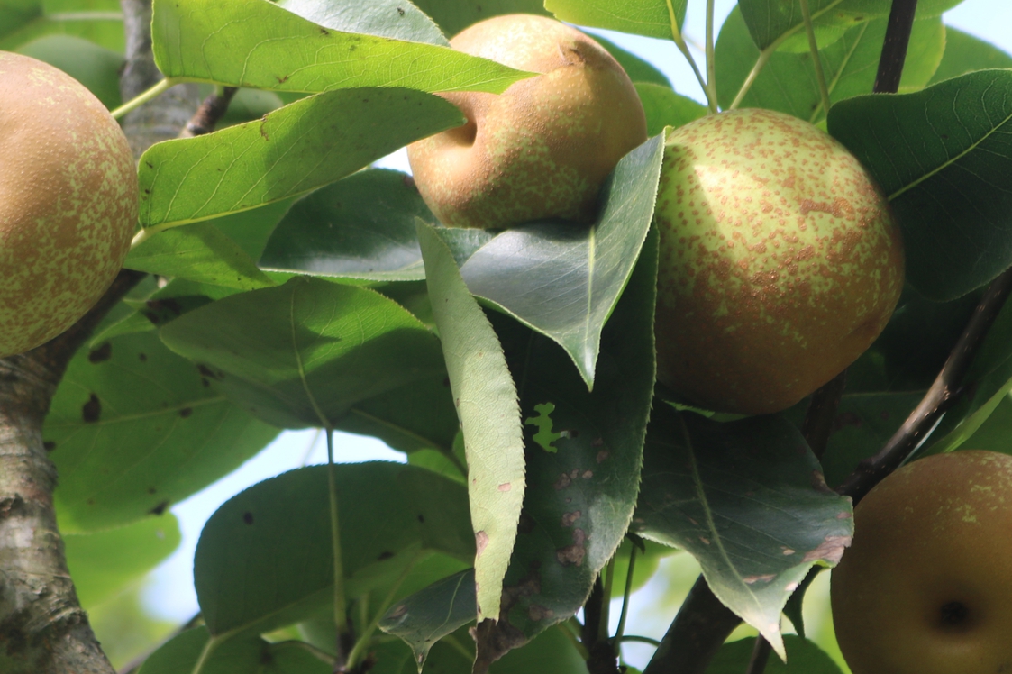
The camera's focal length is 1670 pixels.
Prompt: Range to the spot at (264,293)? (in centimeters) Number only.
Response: 45.7

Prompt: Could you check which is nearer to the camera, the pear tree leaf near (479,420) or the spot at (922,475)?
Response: pear tree leaf near (479,420)

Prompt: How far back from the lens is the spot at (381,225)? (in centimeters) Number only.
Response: 46.8

